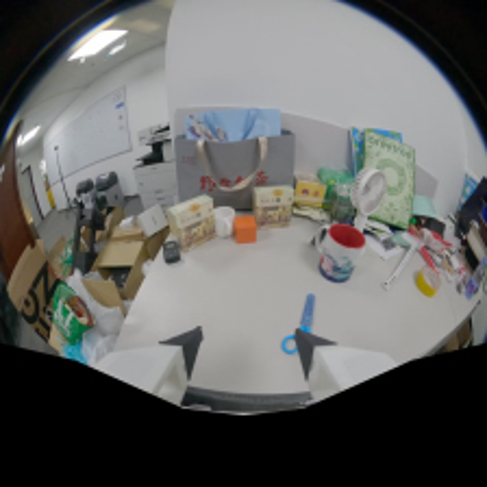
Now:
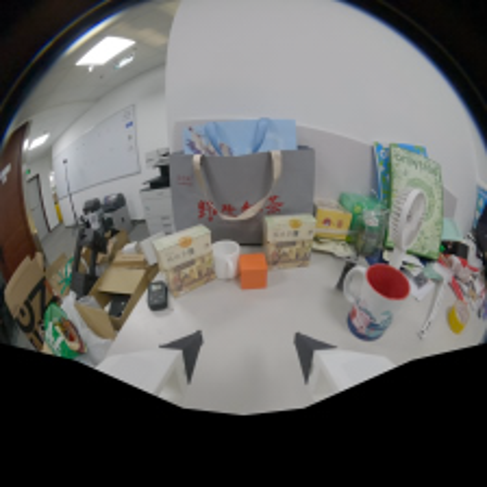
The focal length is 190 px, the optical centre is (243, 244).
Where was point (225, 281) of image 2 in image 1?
[223, 238]
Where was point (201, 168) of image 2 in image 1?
[203, 151]
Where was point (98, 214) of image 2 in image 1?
[92, 194]
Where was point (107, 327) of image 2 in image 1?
[114, 296]
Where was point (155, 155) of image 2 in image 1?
[147, 133]
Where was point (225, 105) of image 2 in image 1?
[220, 95]
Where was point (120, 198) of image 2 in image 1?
[113, 177]
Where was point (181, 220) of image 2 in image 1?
[185, 192]
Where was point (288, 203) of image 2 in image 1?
[272, 177]
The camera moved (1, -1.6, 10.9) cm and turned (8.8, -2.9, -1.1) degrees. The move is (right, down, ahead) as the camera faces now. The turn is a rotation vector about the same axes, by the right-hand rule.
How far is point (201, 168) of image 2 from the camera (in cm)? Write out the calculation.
In image 1: (203, 151)
Lens distortion: too large to triangulate
Depth by eye ≈ 33.6 cm
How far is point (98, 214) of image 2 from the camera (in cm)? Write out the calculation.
In image 1: (92, 194)
Lens distortion: too large to triangulate
Depth by eye ≈ 255.5 cm
